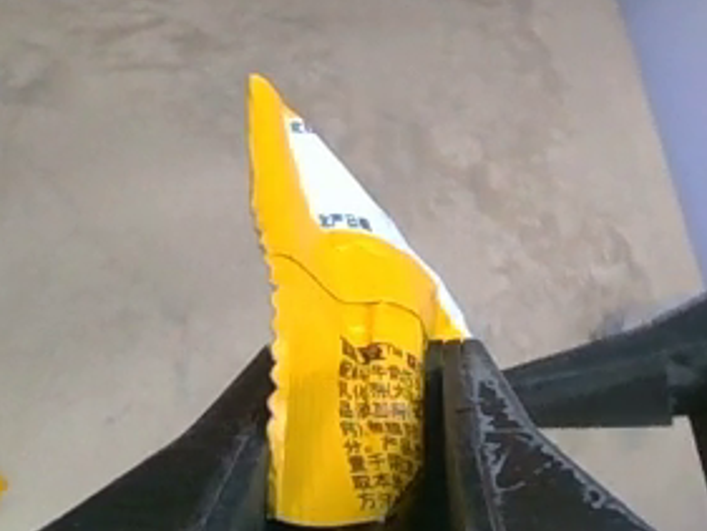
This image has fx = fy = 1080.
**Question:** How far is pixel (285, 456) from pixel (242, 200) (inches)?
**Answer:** Approximately 14.5 inches.

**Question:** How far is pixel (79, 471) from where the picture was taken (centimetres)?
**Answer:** Approximately 39.3 centimetres.

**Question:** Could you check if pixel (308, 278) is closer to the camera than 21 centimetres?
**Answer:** Yes.

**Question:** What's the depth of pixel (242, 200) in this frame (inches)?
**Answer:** Approximately 18.4 inches.

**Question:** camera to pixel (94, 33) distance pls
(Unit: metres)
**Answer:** Approximately 0.432 metres.

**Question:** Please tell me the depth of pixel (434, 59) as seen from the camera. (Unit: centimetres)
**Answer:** Approximately 58.0 centimetres.

